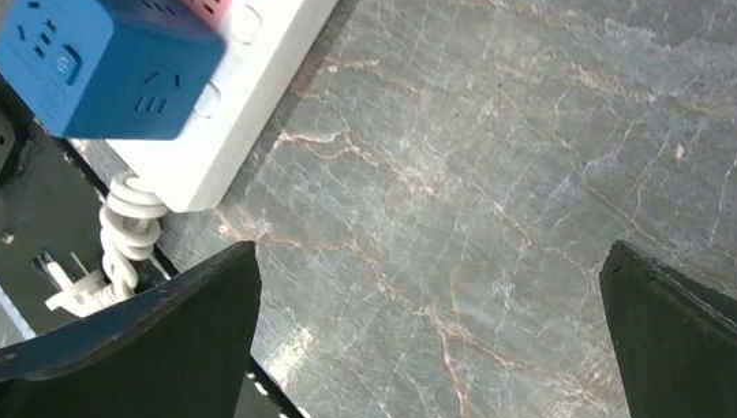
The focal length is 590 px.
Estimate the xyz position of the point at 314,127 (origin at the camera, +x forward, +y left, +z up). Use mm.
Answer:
(301, 26, 41)

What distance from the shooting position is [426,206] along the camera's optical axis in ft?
0.90

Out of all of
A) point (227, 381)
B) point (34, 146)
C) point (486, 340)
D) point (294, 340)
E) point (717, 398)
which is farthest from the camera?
point (34, 146)

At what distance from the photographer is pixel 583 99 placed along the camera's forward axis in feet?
0.77

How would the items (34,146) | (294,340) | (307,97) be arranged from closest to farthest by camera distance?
(307,97), (294,340), (34,146)

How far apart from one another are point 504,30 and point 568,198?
0.254 feet

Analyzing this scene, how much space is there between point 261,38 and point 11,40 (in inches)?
4.03

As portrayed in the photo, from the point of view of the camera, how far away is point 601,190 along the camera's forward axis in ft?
0.77

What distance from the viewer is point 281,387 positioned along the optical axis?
1.078 ft

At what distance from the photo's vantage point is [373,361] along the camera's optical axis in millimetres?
298

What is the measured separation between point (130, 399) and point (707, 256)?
8.22 inches

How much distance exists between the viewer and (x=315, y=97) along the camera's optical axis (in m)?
0.30

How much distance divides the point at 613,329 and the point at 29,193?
0.39 m

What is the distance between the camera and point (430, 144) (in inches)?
10.63

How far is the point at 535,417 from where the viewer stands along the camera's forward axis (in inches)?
10.20

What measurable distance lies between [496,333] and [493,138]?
0.09m

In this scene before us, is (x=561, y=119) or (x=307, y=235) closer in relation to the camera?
(x=561, y=119)

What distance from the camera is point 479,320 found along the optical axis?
26.7 centimetres

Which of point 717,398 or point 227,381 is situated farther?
point 227,381

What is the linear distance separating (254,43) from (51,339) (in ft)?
0.68

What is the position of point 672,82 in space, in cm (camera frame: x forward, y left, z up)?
(21.6, -11.9, 4.9)

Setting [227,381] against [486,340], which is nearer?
[227,381]

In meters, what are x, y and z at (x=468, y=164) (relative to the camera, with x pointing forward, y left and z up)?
(0.262, -0.046, 0.020)
